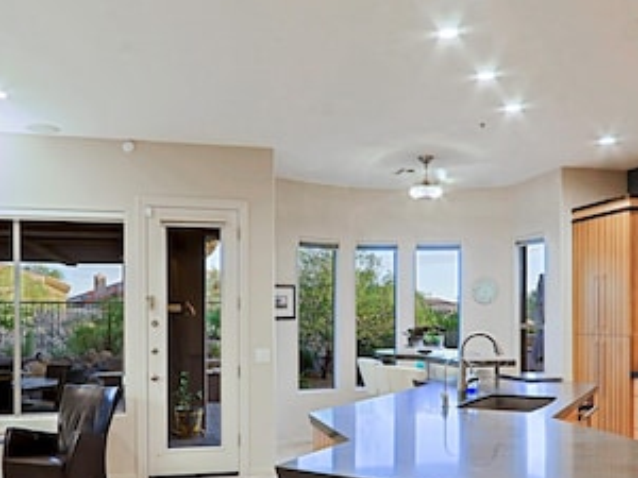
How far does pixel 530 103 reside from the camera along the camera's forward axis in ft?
15.9

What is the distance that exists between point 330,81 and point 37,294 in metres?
3.17

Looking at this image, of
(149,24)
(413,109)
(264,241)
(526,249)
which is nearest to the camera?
(149,24)

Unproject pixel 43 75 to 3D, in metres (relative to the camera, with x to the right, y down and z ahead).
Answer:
(-1.74, -1.01, 4.30)

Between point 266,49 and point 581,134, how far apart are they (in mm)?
3064

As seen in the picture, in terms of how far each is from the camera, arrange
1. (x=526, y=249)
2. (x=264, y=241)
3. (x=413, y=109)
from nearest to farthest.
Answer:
(x=413, y=109), (x=264, y=241), (x=526, y=249)

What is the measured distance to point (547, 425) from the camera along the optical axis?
8.52 ft

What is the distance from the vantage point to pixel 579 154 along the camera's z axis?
20.7 ft

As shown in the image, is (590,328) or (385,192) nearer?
(590,328)

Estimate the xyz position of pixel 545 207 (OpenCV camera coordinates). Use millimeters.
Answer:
(2437, -317, 7130)

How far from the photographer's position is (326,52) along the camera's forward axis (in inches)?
155

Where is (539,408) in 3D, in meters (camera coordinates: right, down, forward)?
(1.14, 0.88, 3.31)

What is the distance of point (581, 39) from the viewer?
3740mm

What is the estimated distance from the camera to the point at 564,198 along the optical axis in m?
6.80

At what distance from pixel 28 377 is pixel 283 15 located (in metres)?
3.87

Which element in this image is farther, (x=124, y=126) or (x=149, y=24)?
(x=124, y=126)

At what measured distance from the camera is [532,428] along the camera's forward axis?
255cm

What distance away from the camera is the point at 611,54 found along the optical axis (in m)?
3.95

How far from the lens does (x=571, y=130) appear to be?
5.53 meters

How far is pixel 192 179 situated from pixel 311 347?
2781mm

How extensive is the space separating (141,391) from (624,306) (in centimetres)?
440

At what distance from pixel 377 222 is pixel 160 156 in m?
3.07
